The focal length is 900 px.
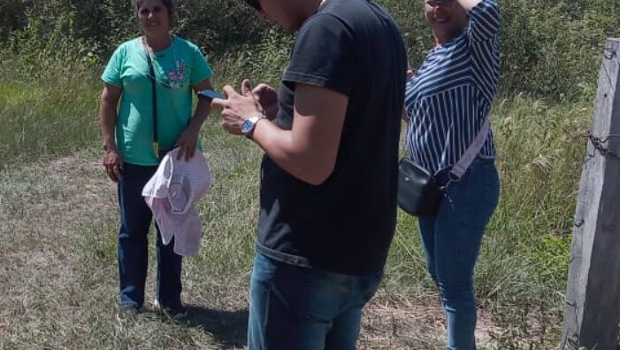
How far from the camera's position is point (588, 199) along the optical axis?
4.11m

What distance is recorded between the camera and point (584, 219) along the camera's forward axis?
163 inches

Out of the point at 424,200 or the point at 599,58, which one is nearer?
the point at 424,200

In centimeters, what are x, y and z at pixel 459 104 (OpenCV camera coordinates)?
(59, -29, 372)

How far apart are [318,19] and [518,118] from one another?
618 cm

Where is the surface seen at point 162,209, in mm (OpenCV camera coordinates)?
(-714, 170, 4318)

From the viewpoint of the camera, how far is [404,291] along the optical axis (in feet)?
17.1

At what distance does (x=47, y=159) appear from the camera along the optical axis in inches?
322

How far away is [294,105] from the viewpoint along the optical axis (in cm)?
234

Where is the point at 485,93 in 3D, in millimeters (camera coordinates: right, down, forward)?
(694, -335, 3772)

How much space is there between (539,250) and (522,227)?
0.33 meters

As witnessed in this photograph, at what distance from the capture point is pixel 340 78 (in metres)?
2.27

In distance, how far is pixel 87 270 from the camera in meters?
5.24

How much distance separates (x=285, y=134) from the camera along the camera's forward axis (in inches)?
93.3

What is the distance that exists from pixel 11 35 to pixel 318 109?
13.6 metres

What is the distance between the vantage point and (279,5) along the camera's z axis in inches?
97.7

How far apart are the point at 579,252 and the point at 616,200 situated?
0.92 ft

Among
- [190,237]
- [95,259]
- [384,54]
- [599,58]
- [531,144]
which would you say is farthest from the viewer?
[599,58]

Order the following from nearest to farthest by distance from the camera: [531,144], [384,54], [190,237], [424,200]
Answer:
[384,54], [424,200], [190,237], [531,144]

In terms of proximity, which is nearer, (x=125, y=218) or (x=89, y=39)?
(x=125, y=218)

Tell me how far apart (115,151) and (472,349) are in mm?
1925

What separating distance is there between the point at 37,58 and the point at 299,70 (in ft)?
37.7
